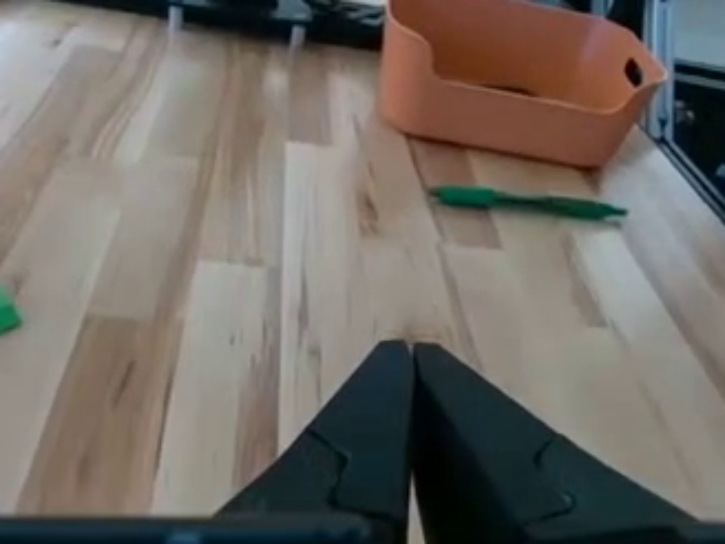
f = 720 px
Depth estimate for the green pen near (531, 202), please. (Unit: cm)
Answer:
Approximately 47.1 cm.
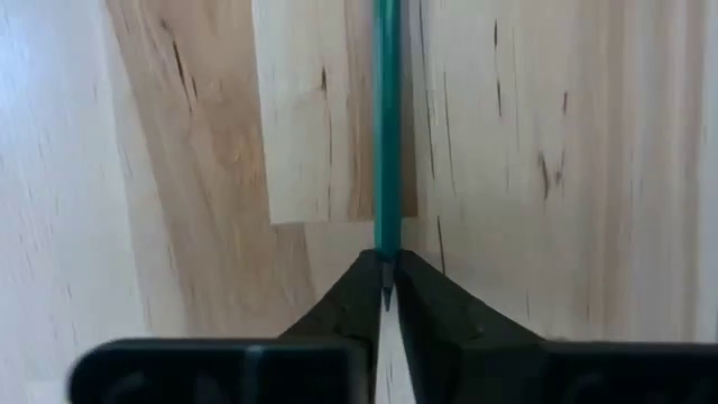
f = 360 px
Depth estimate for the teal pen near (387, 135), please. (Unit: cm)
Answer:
Approximately 8.8 cm.
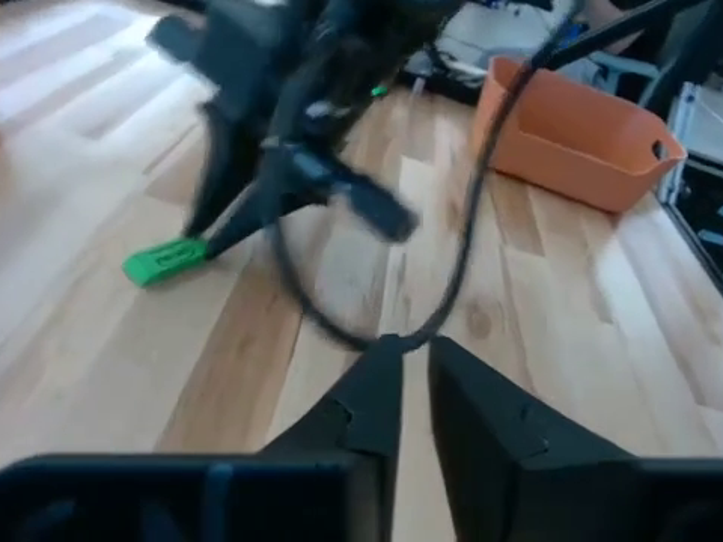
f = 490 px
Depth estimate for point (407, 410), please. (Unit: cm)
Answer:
Approximately 24.8 cm.
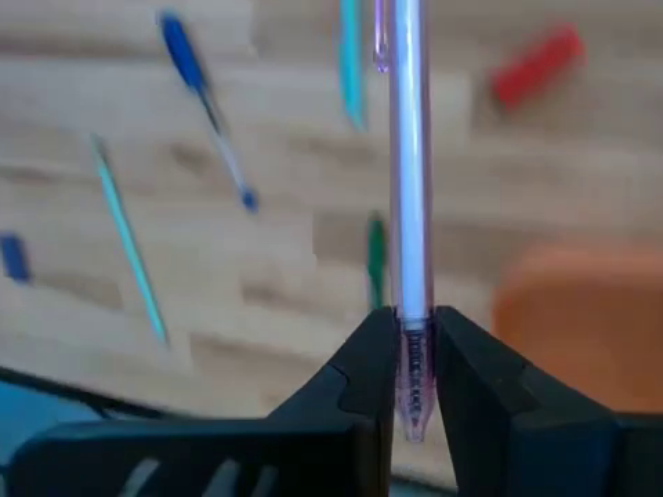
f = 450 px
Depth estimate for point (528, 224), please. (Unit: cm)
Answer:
Approximately 27.2 cm.
